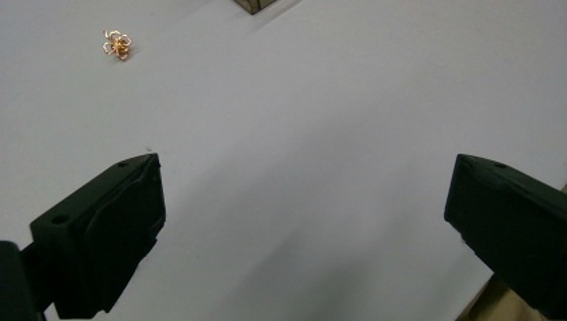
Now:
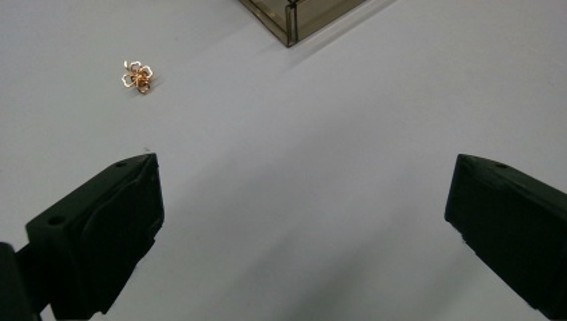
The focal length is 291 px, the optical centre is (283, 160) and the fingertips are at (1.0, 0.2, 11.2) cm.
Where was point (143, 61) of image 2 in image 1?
[122, 31]
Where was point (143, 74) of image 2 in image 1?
[122, 42]
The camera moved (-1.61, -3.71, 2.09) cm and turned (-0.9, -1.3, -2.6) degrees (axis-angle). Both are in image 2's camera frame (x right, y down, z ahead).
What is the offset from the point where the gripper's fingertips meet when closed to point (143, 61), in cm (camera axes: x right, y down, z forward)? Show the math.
Same point in image 1: (122, 31)
Lens distortion: small
Corrected for the turn = (122, 31) rotated by (0.9, 1.3, 2.6) degrees = (135, 20)
Parallax in y = 20 − 61 = -41 px
Pixels from centre = 20 − 160 = -140 px
Depth = (focal length × move down − pixels from centre × move ahead) / parallax = (291 × (-3.71) − (-140) × 2.09) / (-41) = (-1079.61 − (-292.6)) / (-41) = -787.01 / (-41) = 19.2 cm
Right of the camera = (x − centre x) × depth / focal length = (143 − 283) × 19.2 / 291 = -9.2 cm
Down from the camera = (y − centre y) × depth / focal length = (61 − 160) × 19.2 / 291 = -6.5 cm
From the fingertips = (right, down, depth) − fingertips = (-9.2, -6.5, 19.2) − (1.0, 0.2, 11.2) = (-10.2, -6.7, 8.0) cm
If I closed now, would that point be between the fingertips? no
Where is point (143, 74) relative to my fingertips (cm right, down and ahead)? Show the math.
Same point in image 1: (122, 42)
Lens distortion: small
Corrected for the turn = (122, 42) rotated by (0.9, 1.3, 2.6) degrees = (135, 31)
Parallax in y = 31 − 74 = -43 px
Pixels from centre = 31 − 160 = -129 px
Depth = (focal length × move down − pixels from centre × move ahead) / parallax = (291 × (-3.71) − (-129) × 2.09) / (-43) = (-1079.61 − (-269.61)) / (-43) = -810 / (-43) = 18.8 cm
Right of the camera = (x − centre x) × depth / focal length = (143 − 283) × 18.8 / 291 = -9.0 cm
Down from the camera = (y − centre y) × depth / focal length = (74 − 160) × 18.8 / 291 = -5.6 cm
From the fingertips = (right, down, depth) − fingertips = (-9.0, -5.6, 18.8) − (1.0, 0.2, 11.2) = (-10.0, -5.8, 7.6) cm
If I closed now, would that point be between the fingertips? no
